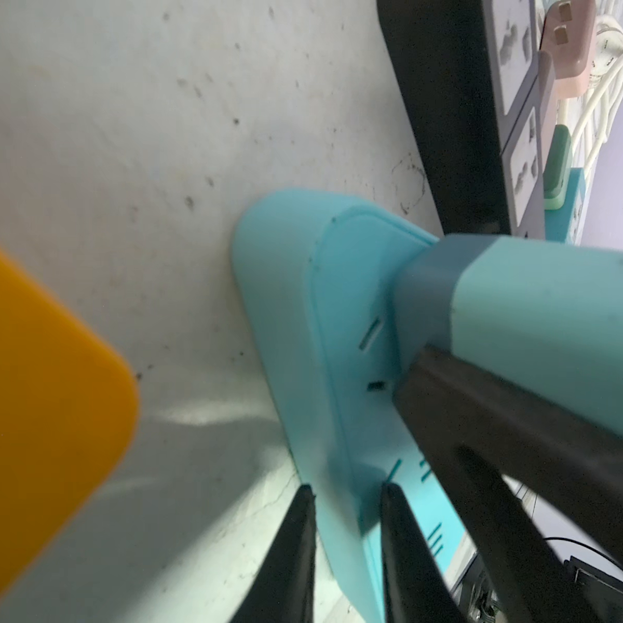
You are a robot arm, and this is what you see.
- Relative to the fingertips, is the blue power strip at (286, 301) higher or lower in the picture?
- The blue power strip at (286, 301) is higher in the picture.
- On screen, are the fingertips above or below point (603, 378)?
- In the picture, the fingertips are below point (603, 378).
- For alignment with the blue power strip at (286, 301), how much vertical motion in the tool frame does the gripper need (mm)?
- You need 57 millimeters up.
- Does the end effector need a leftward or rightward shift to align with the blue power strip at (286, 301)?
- My answer: left.
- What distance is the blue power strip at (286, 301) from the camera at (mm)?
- Estimated at 70 millimeters.
